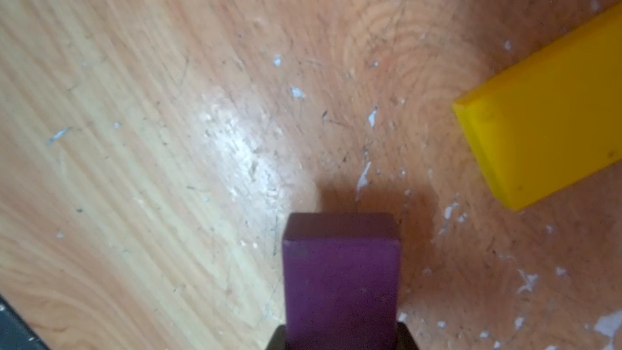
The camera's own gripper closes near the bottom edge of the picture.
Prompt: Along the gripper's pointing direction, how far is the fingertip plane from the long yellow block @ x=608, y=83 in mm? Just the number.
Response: 11

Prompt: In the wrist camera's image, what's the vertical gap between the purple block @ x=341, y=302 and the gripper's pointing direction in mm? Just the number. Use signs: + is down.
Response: -24

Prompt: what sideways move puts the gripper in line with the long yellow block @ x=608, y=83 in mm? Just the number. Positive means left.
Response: -63

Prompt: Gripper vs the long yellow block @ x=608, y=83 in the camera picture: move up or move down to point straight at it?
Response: up

